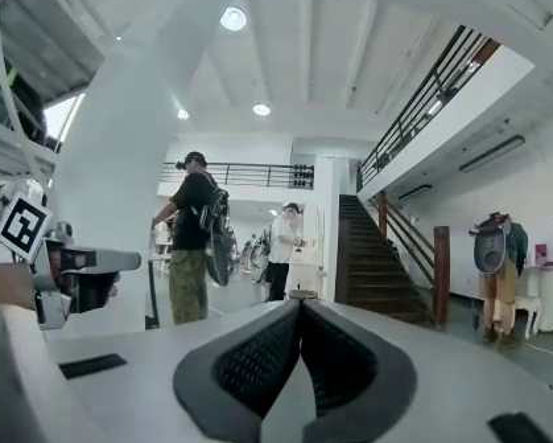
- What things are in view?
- People, backpack, stairs, railings, ceiling lights, gripper, square marker
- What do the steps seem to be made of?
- The steps seem to be made of dark wood.
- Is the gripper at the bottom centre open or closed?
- Closed, with the fingertips together
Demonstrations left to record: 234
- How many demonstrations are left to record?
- There are 234 demonstrations left to record.
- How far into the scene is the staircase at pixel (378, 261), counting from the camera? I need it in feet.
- I'd estimate 10.4 ft.
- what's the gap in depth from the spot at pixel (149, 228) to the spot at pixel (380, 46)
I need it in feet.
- Approximately 9.4 ft.
